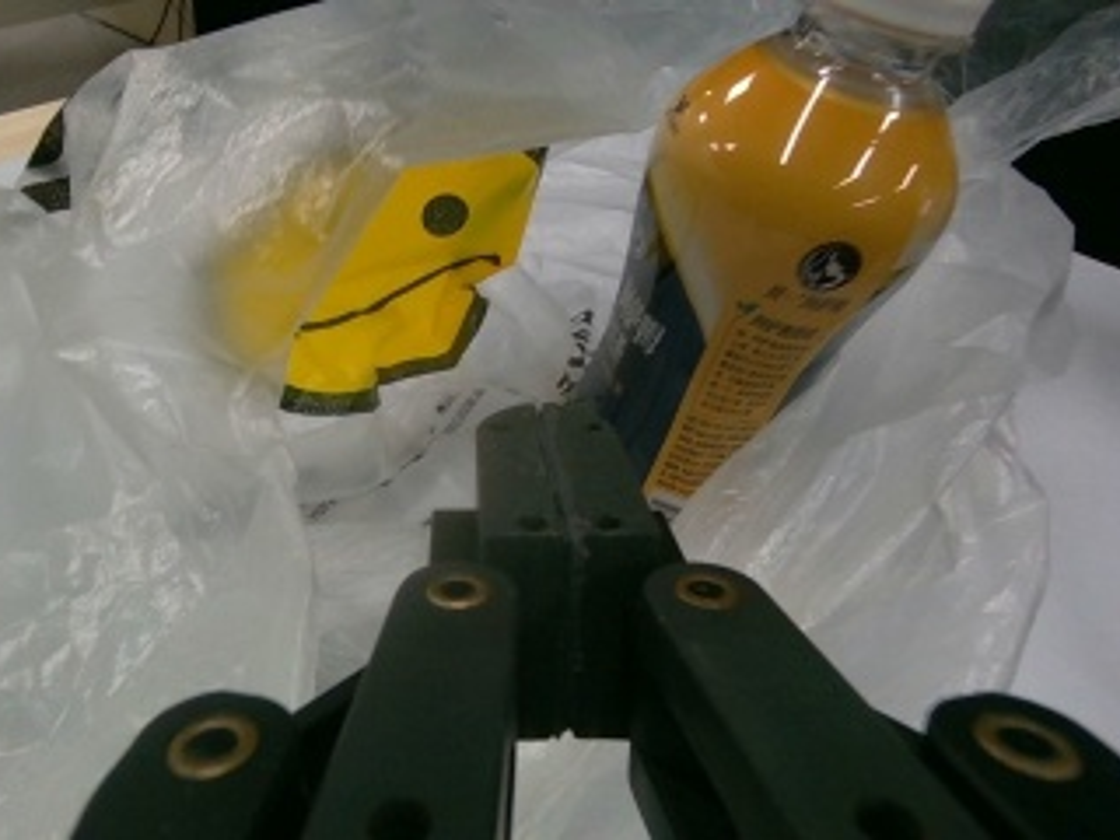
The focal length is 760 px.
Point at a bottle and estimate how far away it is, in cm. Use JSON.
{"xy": [796, 197], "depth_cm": 13.5}
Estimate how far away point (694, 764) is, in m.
0.07
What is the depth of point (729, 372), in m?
0.16
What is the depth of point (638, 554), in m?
0.08
